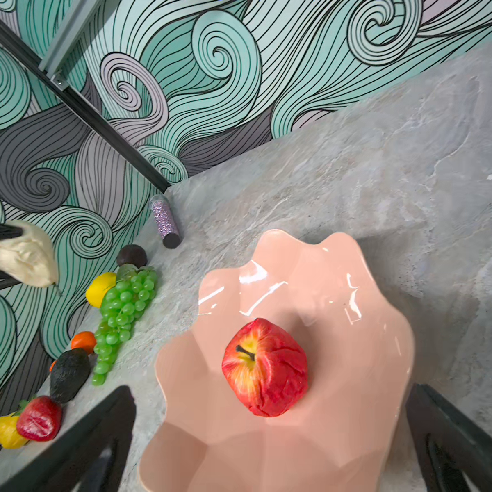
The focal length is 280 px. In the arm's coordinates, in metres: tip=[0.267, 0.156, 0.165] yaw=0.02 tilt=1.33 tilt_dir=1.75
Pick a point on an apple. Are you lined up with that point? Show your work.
Apple: at (265, 363)
Going straight down, the gripper lands at: (368, 460)
Offset right in the image ≈ -0.062 m
Offset up in the image ≈ 0.062 m
Image right, in the arm's axes = (cos(yaw), sin(yaw)) = (cos(0.02), sin(0.02)) = (1.000, 0.020)
Image up, in the arm's axes = (-sin(yaw), cos(yaw)) = (-0.020, 1.000)
Move = offset right × image right + offset up × image up = -0.062 × (1.000, 0.020) + 0.062 × (-0.020, 1.000) = (-0.063, 0.061) m
New position = tip + move = (0.267, 0.156) + (-0.063, 0.061) = (0.204, 0.217) m
Distance to move = √((-0.063)² + 0.061²) = 0.088 m
Lined up (within 0.02 m)? 0.088 ≥ 0.02, so no
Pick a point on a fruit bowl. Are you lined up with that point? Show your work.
Fruit bowl: at (320, 448)
Going straight down, the gripper lands at: (368, 460)
Offset right in the image ≈ -0.046 m
Offset up in the image ≈ 0.017 m
Image right, in the arm's axes = (cos(yaw), sin(yaw)) = (cos(0.02), sin(0.02)) = (1.000, 0.020)
Image up, in the arm's axes = (-sin(yaw), cos(yaw)) = (-0.020, 1.000)
Move = offset right × image right + offset up × image up = -0.046 × (1.000, 0.020) + 0.017 × (-0.020, 1.000) = (-0.046, 0.016) m
New position = tip + move = (0.267, 0.156) + (-0.046, 0.016) = (0.221, 0.172) m
Distance to move = √((-0.046)² + 0.016²) = 0.049 m
Lined up (within 0.02 m)? 0.049 ≥ 0.02, so no
